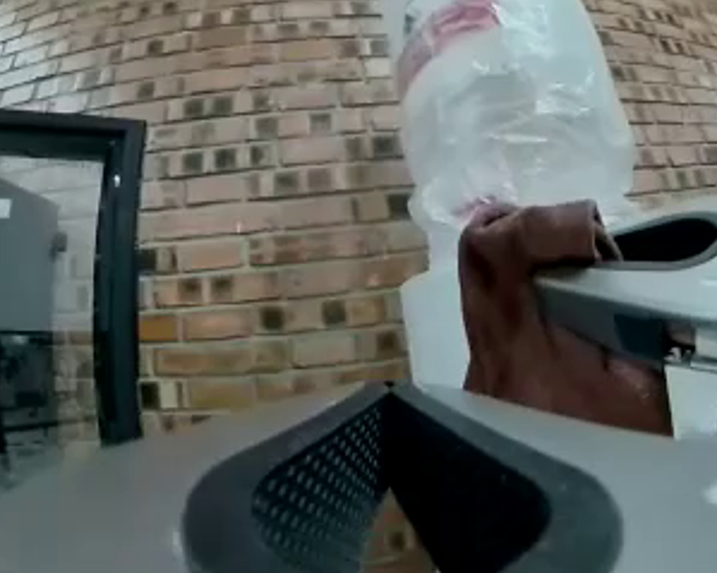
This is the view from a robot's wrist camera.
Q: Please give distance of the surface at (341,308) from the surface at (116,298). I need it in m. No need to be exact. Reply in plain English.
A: The distance of the surface at (341,308) from the surface at (116,298) is about 0.37 m.
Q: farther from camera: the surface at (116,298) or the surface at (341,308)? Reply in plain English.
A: Between the surface at (116,298) and the surface at (341,308), the one lying at greater depth is the surface at (341,308).
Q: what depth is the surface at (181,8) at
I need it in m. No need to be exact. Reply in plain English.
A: The surface at (181,8) lies at roughly 0.65 m from the camera.
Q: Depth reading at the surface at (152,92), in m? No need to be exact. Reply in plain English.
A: The camera depth at the surface at (152,92) is 0.64 m.
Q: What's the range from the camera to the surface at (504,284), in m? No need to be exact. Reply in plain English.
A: The surface at (504,284) is at a depth of 0.18 m.
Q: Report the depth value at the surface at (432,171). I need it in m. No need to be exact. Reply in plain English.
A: From the viewpoint of this photo, the surface at (432,171) is 0.32 m away.
